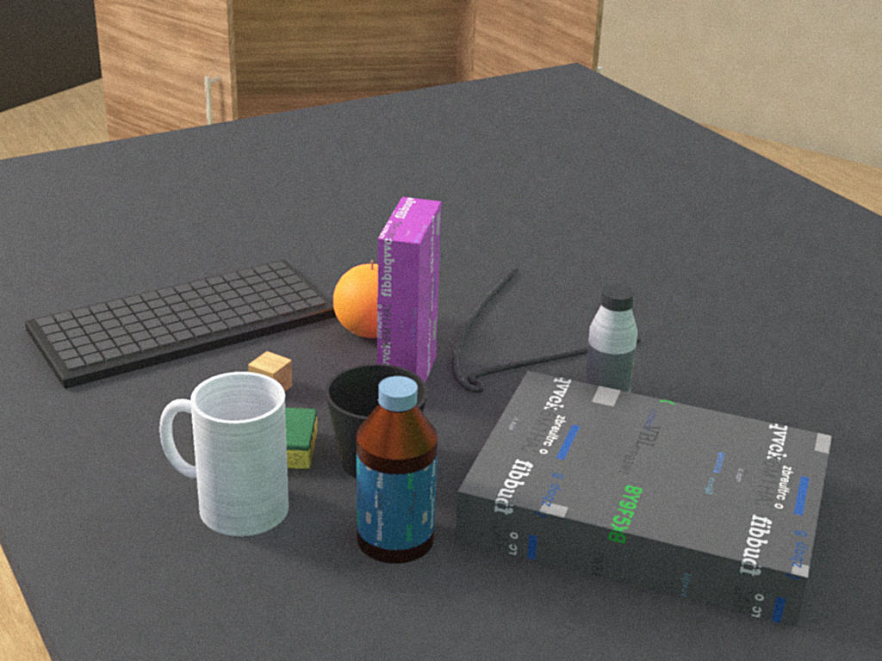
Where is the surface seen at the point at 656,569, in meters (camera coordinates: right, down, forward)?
(0.172, 0.190, 1.021)

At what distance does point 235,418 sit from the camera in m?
1.101

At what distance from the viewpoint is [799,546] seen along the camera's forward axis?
1.004 m

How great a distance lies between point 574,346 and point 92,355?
49.6 cm

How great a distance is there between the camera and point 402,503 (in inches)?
40.17

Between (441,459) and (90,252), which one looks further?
(90,252)

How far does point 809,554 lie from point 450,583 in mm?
282

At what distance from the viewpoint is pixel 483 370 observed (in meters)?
1.301

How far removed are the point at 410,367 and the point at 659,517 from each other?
309 mm

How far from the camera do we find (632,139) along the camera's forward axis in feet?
6.157

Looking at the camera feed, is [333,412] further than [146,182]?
No

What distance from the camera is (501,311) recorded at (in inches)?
55.98

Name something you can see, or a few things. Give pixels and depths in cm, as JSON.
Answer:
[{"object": "box", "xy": [409, 286], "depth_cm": 118.7}]

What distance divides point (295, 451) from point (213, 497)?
0.108 m

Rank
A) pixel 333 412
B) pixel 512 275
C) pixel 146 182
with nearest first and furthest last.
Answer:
pixel 333 412, pixel 512 275, pixel 146 182

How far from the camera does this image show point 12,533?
1.069 meters

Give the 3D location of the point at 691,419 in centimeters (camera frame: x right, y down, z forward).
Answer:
(22.5, 8.0, 115.4)

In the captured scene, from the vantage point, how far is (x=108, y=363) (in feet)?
4.186
